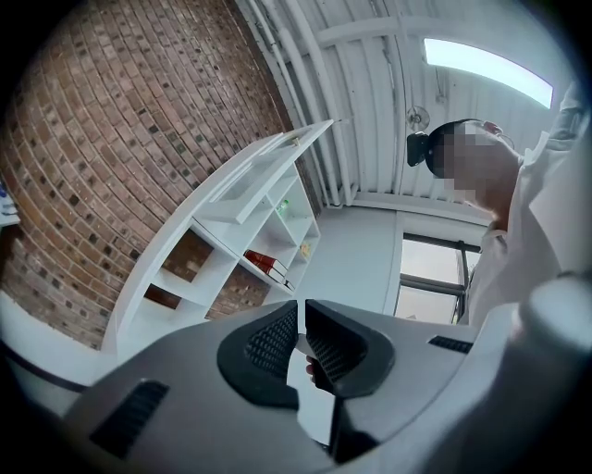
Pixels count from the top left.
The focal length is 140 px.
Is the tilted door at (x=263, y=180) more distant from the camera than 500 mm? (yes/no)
no
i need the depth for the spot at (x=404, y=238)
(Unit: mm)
1719 mm
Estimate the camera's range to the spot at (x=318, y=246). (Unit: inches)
67.9 in
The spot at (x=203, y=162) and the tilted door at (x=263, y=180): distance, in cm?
62.0 cm
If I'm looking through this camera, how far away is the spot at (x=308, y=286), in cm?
144.5 cm
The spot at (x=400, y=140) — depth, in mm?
1128 mm
